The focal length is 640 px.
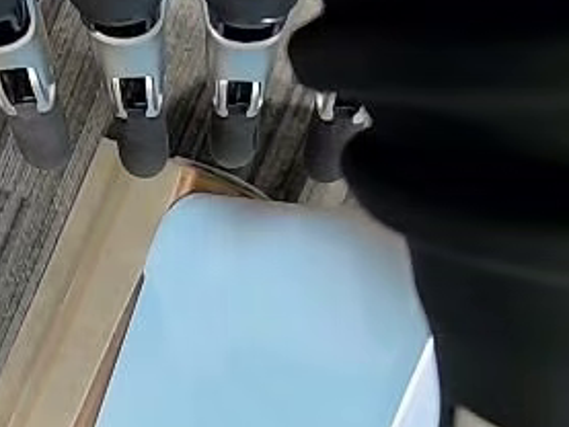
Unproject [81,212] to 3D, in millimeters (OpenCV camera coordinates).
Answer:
(-190, -2, 587)

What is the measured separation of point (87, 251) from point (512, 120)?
0.528m

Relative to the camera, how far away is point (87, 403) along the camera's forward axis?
450 millimetres

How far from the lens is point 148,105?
0.549 feet

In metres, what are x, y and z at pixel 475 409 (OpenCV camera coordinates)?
(0.020, 0.021, 0.070)

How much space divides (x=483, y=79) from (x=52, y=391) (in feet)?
1.664

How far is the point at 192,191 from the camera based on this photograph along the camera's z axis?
45.5 centimetres

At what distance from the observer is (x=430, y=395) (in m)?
0.210

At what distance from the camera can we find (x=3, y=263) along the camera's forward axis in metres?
0.579

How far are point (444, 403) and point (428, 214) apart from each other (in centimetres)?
2.5

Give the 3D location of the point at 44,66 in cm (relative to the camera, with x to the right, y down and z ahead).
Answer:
(-5.2, -3.2, 13.9)

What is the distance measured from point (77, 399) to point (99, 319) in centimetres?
6.4

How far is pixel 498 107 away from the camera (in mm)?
56

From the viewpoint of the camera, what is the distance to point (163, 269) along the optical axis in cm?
43.9

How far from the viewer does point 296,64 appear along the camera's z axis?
7.5 centimetres

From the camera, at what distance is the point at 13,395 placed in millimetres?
546
